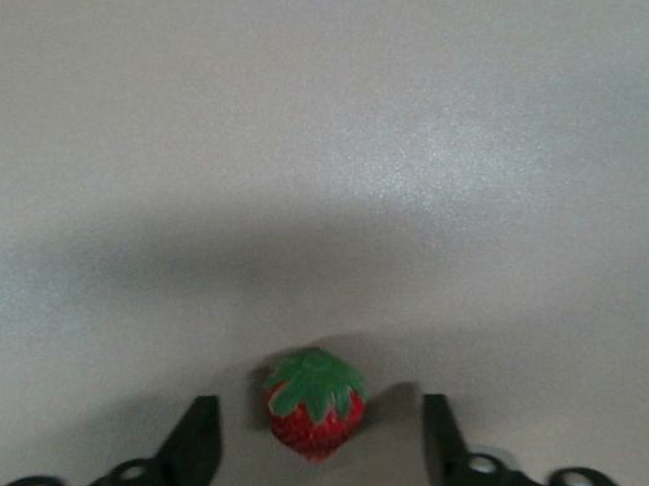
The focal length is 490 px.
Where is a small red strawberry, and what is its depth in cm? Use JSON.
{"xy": [315, 391], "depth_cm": 14.6}
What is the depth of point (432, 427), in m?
0.137
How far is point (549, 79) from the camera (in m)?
0.164
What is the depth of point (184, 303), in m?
0.163
